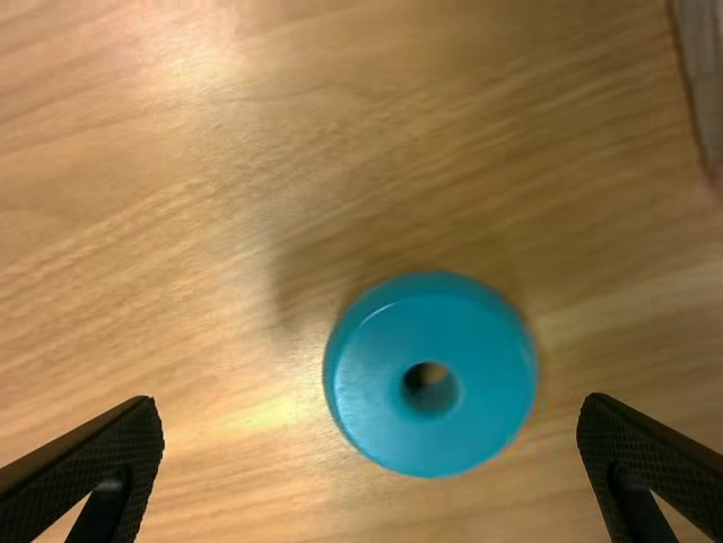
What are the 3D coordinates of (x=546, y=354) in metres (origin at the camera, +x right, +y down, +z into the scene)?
(0.058, 0.027, 0.141)

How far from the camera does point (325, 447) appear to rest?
0.15 metres

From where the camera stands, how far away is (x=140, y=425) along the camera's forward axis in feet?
0.24

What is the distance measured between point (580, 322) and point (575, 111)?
6.4 cm

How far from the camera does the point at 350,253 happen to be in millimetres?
138

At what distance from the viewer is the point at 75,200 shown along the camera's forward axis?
0.460 feet

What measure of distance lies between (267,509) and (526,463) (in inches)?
3.71

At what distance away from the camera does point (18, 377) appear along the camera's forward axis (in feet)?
0.51

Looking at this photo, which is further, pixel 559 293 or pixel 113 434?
pixel 559 293

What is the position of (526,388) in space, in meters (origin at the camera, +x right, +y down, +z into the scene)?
(0.045, 0.033, 0.123)

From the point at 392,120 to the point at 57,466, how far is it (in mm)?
111

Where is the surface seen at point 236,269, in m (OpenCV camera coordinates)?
(-0.041, 0.000, 0.142)

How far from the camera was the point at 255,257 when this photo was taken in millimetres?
140

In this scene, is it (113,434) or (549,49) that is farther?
(549,49)

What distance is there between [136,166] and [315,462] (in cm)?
11.5

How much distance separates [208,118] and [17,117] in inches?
2.39

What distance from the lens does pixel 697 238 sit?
0.13 meters

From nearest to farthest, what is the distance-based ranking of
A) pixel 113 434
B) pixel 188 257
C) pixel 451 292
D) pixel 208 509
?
1. pixel 113 434
2. pixel 451 292
3. pixel 188 257
4. pixel 208 509

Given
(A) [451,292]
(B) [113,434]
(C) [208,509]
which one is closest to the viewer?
(B) [113,434]

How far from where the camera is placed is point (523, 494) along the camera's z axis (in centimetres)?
15.3

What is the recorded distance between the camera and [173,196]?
13.8 cm

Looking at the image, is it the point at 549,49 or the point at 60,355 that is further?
the point at 60,355
